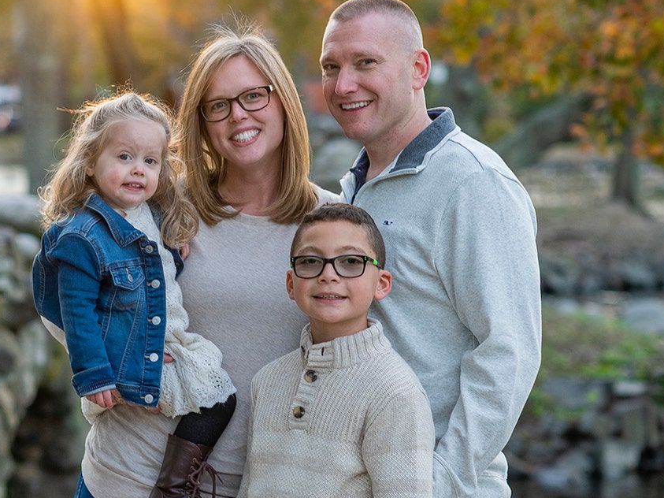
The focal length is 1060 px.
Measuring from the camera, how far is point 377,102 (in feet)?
7.53

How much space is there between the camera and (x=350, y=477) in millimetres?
2061

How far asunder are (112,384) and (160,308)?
20cm

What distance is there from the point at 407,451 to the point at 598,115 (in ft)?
20.0

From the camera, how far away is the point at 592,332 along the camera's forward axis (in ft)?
32.6

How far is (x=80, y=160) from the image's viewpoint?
2398 millimetres

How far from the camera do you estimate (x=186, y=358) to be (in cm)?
232

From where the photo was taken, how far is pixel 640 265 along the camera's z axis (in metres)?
16.2

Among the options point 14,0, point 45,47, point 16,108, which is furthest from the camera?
point 16,108

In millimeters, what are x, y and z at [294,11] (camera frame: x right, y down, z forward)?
(-452, -2898, 12919)

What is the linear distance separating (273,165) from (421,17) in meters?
17.1

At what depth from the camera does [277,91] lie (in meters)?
2.43

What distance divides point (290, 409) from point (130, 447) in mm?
448

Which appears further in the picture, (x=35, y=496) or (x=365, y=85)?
(x=35, y=496)

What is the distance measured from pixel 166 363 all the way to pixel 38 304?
341 mm

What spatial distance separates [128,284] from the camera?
2321 millimetres

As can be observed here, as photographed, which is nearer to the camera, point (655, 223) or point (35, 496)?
point (35, 496)

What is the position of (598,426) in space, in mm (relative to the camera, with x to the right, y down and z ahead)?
(2102, 1402, 8367)

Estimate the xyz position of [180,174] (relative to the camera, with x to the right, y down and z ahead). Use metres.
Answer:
(-0.37, -0.18, 2.56)

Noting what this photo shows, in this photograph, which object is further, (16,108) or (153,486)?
(16,108)

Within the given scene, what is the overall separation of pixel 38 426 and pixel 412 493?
5.99m

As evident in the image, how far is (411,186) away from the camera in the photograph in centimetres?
221

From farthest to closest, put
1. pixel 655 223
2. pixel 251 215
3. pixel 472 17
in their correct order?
1. pixel 655 223
2. pixel 472 17
3. pixel 251 215
